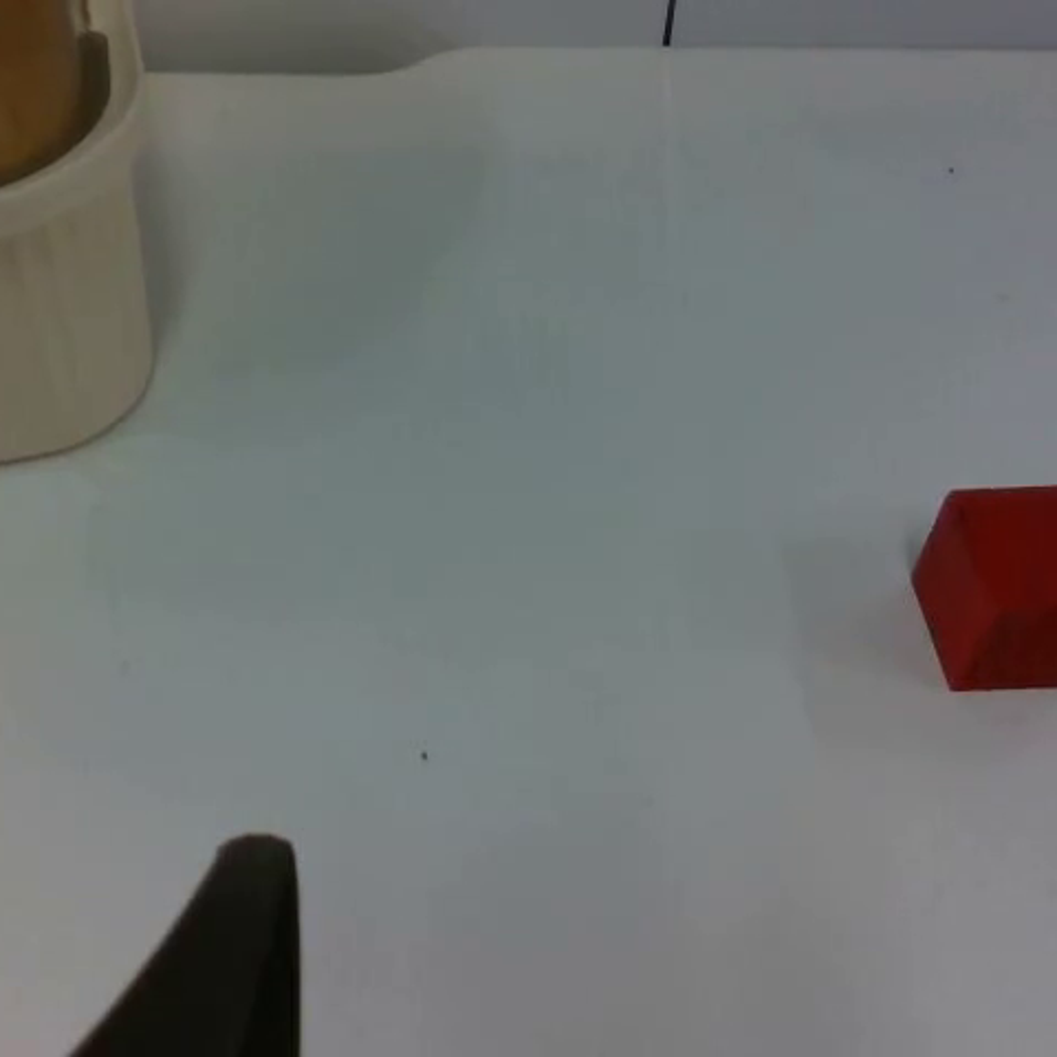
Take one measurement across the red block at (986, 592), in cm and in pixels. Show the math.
Physical size ~ 6.7 cm
Opposite edges: (986, 489), (986, 690)
Size in the image = 690 - 489 = 201 px
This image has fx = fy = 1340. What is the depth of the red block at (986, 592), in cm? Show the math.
Depth = focal length * physical size / size in the image = 1340 * 6.7 / 201 = 44.7 cm
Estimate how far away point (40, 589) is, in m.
0.503
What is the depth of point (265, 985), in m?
0.087
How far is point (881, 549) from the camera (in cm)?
50.1
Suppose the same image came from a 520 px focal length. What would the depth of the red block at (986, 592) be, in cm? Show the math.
Depth = focal length * physical size / size in the image = 520 * 6.7 / 201 = 17.3 cm
